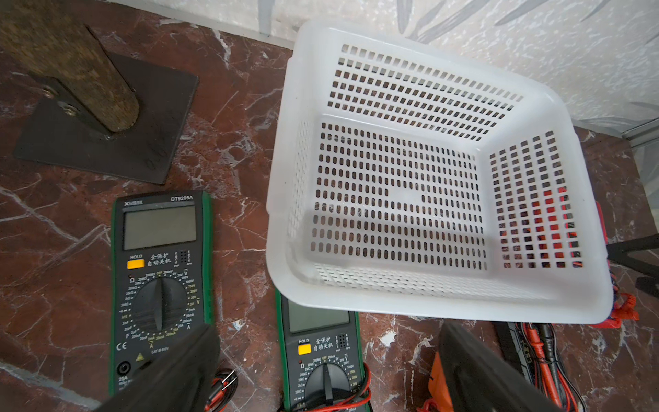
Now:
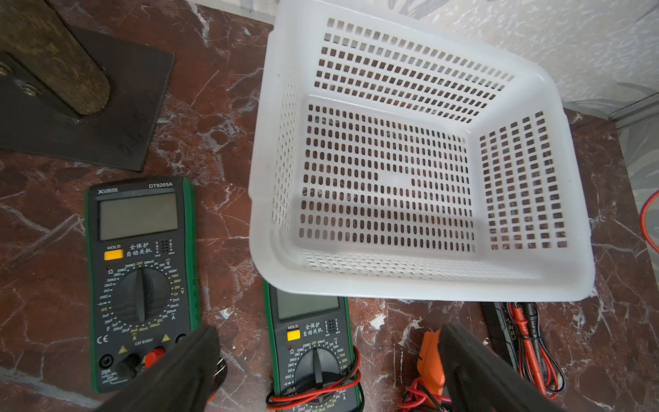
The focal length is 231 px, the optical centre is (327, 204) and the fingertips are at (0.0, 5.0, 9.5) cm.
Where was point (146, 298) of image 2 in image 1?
[164, 307]
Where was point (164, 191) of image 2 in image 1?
[185, 203]
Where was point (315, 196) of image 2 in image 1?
[327, 210]
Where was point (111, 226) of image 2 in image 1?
[134, 236]
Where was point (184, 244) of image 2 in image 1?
[201, 255]
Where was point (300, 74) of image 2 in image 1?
[315, 95]
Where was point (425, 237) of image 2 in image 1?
[435, 253]
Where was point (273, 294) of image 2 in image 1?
[285, 306]
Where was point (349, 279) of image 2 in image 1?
[361, 294]
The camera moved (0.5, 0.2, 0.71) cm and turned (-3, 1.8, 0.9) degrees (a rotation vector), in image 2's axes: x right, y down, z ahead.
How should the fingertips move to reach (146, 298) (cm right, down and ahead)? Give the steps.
Match in image 1: (164, 307)
Lens distortion: small
With the camera's turn undone = (164, 307) rotated by (3, -1.8, -0.9) degrees = (158, 298)
Parallax in x = 158 - 146 = 12 px
Pixels from centre = 158 - 327 = -169 px
Depth = (focal length * move right - pixels from centre * move ahead) / parallax = (231 * 0.5 - (-169) * 0.71) / 12 = (115.5 - (-119.99)) / 12 = 235.49 / 12 = 19.6 cm
Right of the camera: about -15.4 cm
Down from the camera: about 7.5 cm
From the fingertips = (right, down, depth) - fingertips = (-15.4, 7.5, 19.6) - (0.0, 5.0, 9.5) = (-15.4, 2.5, 10.1) cm
Between the fingers? no
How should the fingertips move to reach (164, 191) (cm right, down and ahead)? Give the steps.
Match in image 1: (185, 203)
Lens distortion: small, but non-square pixels can throw off triangulation
Estimated depth: about 22.6 cm
Right of the camera = (x - centre x) * depth / focal length = (164 - 327) * 22.6 / 231 = -15.9 cm
Down from the camera = (y - centre y) * depth / focal length = (191 - 204) * 22.6 / 231 = -1.3 cm
From the fingertips = (right, down, depth) - fingertips = (-15.9, -1.3, 22.6) - (0.0, 5.0, 9.5) = (-15.9, -6.3, 13.1) cm
Between the fingers? no
